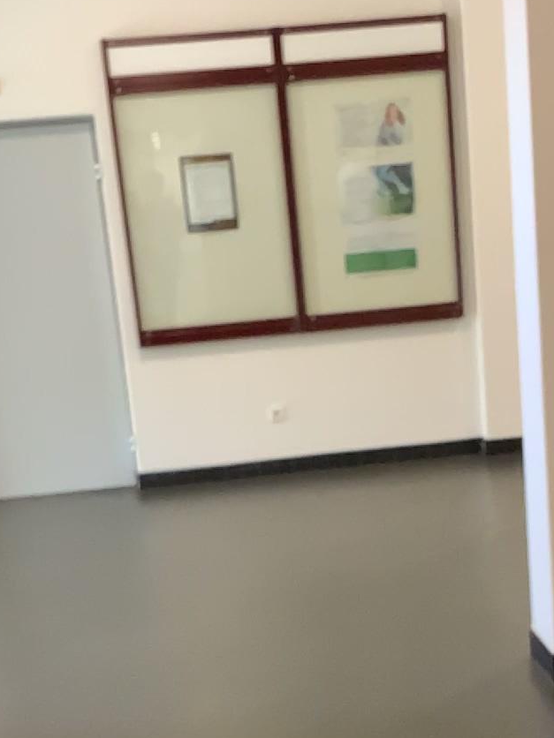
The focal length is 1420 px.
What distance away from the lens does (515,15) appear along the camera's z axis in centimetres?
414

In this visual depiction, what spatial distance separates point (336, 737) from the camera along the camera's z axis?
13.3 ft

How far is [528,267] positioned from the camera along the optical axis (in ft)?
13.8

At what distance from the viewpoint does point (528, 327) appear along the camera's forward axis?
4.24m
